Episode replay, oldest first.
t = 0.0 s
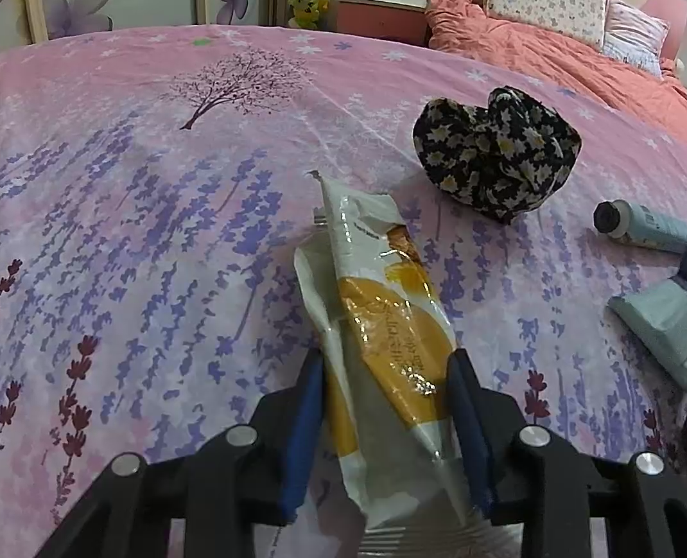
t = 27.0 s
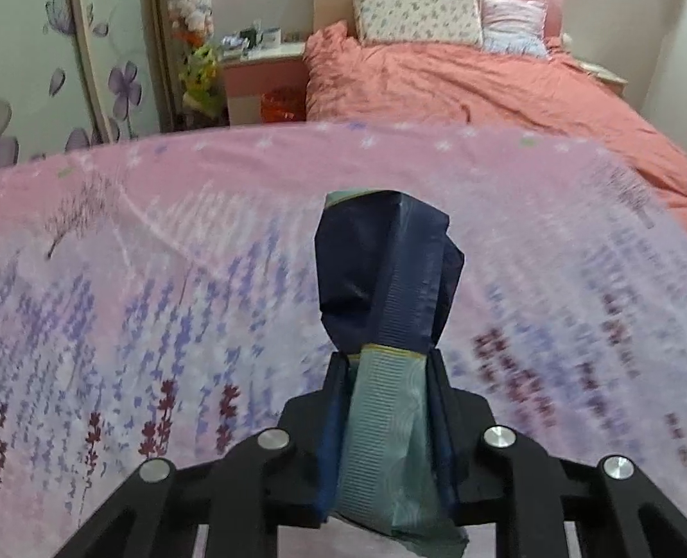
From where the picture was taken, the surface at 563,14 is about seventy-one inches away.
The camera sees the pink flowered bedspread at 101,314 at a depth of nine inches.
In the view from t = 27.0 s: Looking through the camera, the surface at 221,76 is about seventy-one inches away.
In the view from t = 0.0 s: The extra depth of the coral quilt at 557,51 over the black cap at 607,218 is forty-three inches.
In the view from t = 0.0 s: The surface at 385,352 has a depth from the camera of four inches.
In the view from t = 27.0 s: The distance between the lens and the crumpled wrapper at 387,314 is four inches.
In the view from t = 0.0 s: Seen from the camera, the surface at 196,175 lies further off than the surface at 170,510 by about five inches.
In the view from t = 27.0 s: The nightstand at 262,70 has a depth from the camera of sixty-seven inches.
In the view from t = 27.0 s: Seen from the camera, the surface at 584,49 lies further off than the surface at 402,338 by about seventy-three inches.
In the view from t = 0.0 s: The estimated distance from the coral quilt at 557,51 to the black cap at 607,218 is sixty-three inches.
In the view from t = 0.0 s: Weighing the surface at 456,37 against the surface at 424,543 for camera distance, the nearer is the surface at 424,543.
